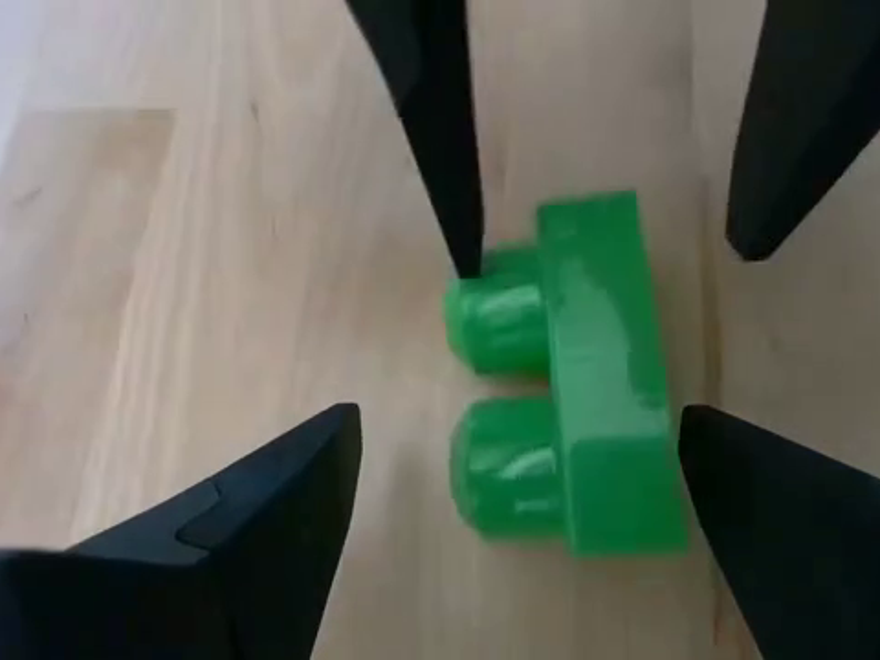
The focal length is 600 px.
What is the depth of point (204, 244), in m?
0.151
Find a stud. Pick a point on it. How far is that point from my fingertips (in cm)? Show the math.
Where the fingertips would meet: at (520, 440), depth: about 11.0 cm
Stud: at (488, 321), depth: about 11.5 cm
Ahead = object depth - fingertip depth = 11.5 - 11.0 = 0.5 cm
Right of the fingertips: about -0.6 cm
Down from the fingertips: about -2.2 cm
Distance = sqrt(ahead^2 + right^2 + down^2) = sqrt(0.5^2 + (-0.6)^2 + (-2.2)^2) = 2.3 cm
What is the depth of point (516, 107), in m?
0.153
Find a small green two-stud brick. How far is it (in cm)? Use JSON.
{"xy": [600, 374], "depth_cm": 9.7}
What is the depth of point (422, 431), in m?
0.131
